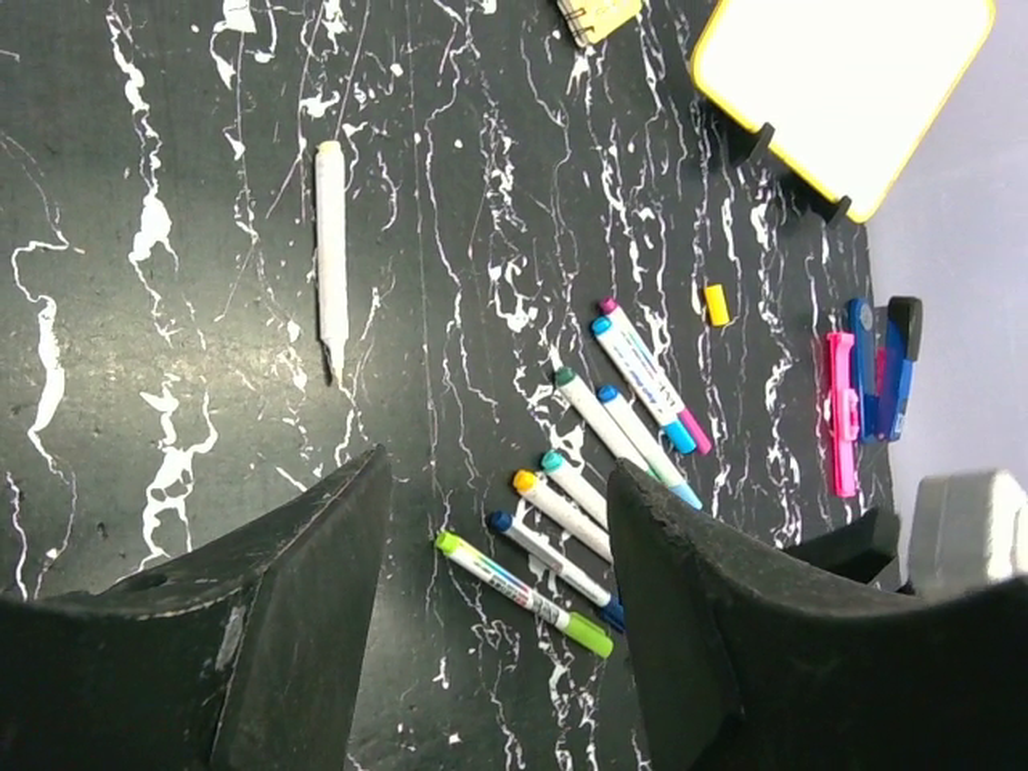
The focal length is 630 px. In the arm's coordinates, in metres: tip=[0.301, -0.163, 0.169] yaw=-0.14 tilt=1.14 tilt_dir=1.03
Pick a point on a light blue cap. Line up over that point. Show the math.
Light blue cap: at (677, 432)
Going straight down, the gripper lands at: (262, 467)
Offset right in the image ≈ 0.278 m
Offset up in the image ≈ 0.025 m
Image right, in the arm's axes = (cos(yaw), sin(yaw)) = (cos(-0.14), sin(-0.14)) = (0.990, -0.140)
Image up, in the arm's axes = (-sin(yaw), cos(yaw)) = (0.140, 0.990)
Move = offset right × image right + offset up × image up = 0.278 × (0.990, -0.140) + 0.025 × (0.140, 0.990) = (0.279, -0.014) m
Goal = tip + move = (0.301, -0.163) + (0.279, -0.014) = (0.580, -0.177) m
Distance to move = √(0.279² + (-0.014)²) = 0.279 m
Lined up before the move (within 0.02 m)? 0.279 ≥ 0.02, so no
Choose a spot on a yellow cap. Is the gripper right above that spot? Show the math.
Yellow cap: at (715, 293)
Going straight down, the gripper lands at: (262, 467)
Offset right in the image ≈ 0.331 m
Offset up in the image ≈ 0.135 m
Image right, in the arm's axes = (cos(yaw), sin(yaw)) = (cos(-0.14), sin(-0.14)) = (0.990, -0.140)
Image up, in the arm's axes = (-sin(yaw), cos(yaw)) = (0.140, 0.990)
Move = offset right × image right + offset up × image up = 0.331 × (0.990, -0.140) + 0.135 × (0.140, 0.990) = (0.347, 0.087) m
Goal = tip + move = (0.301, -0.163) + (0.347, 0.087) = (0.648, -0.076) m
Distance to move = √(0.347² + 0.087²) = 0.358 m
Lined up (within 0.02 m)? 0.358 ≥ 0.02, so no
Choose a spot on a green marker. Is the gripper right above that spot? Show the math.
Green marker: at (590, 635)
Going straight down, the gripper lands at: (262, 467)
Offset right in the image ≈ 0.191 m
Offset up in the image ≈ -0.097 m
Image right, in the arm's axes = (cos(yaw), sin(yaw)) = (cos(-0.14), sin(-0.14)) = (0.990, -0.140)
Image up, in the arm's axes = (-sin(yaw), cos(yaw)) = (0.140, 0.990)
Move = offset right × image right + offset up × image up = 0.191 × (0.990, -0.140) + (-0.097) × (0.140, 0.990) = (0.176, -0.123) m
Goal = tip + move = (0.301, -0.163) + (0.176, -0.123) = (0.477, -0.286) m
Distance to move = √(0.176² + (-0.123)²) = 0.215 m
Lined up (within 0.02 m)? 0.215 ≥ 0.02, so no
